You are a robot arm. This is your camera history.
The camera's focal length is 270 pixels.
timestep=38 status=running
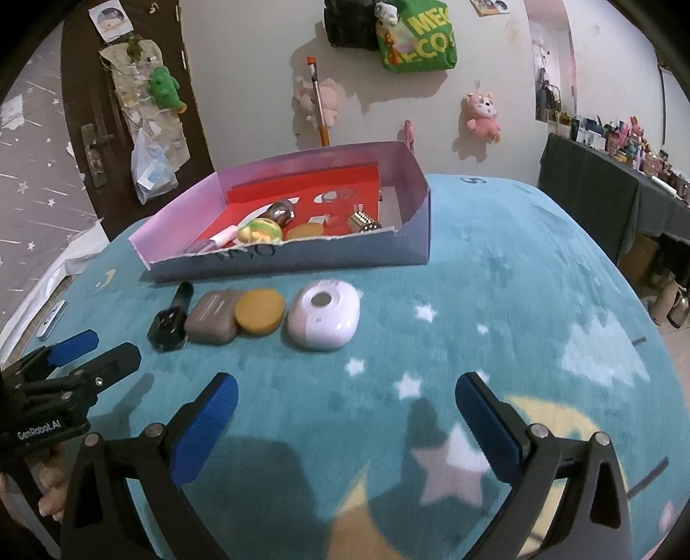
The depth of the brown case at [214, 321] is 177 mm.
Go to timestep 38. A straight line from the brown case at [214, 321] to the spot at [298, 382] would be 80 mm long.
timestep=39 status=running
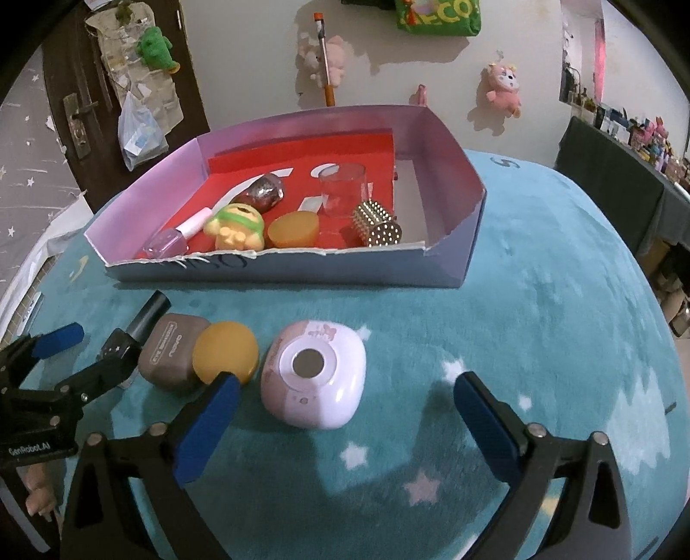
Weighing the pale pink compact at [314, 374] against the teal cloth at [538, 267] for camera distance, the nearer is the pale pink compact.
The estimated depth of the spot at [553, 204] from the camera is 210 mm.
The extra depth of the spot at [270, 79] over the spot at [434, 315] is 711 mm.
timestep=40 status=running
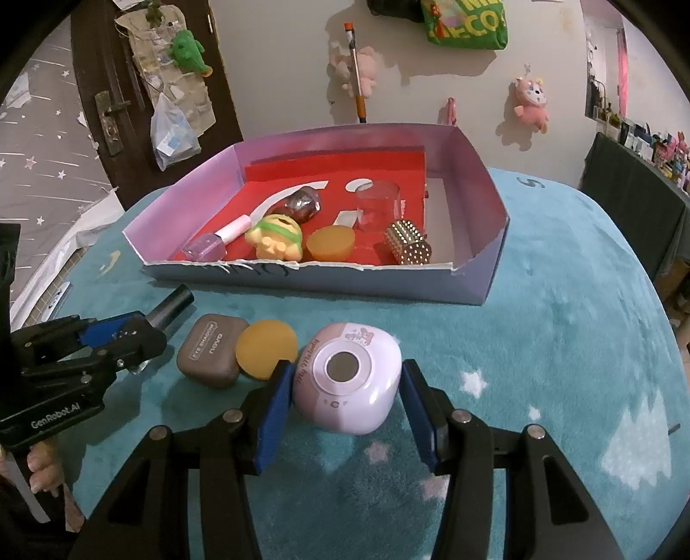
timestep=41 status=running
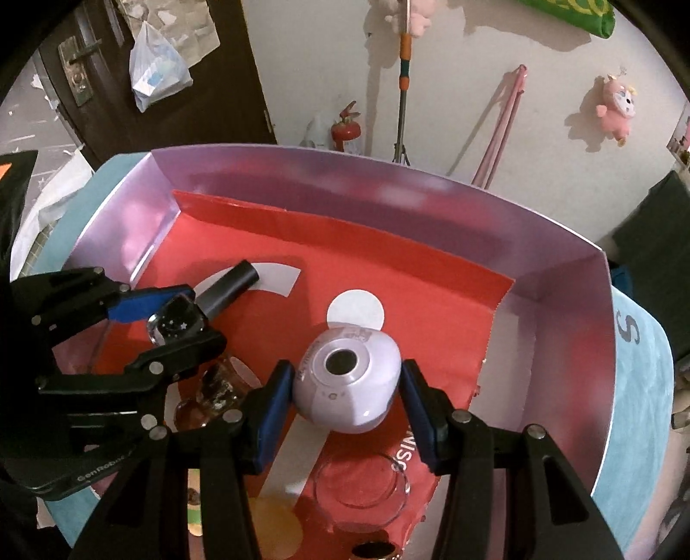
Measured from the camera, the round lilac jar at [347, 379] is 103 mm away.
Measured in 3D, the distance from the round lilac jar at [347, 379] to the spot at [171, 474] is 75 mm.
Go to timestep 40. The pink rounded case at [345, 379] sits 104 mm from the camera.
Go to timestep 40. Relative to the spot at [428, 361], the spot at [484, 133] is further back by 753 mm.
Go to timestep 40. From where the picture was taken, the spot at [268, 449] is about 73 mm away.
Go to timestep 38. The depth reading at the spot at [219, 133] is 1101 mm.
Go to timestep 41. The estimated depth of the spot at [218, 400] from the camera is 112 mm.
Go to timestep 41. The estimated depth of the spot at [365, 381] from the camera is 101 mm.
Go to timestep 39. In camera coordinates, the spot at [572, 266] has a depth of 154 mm.
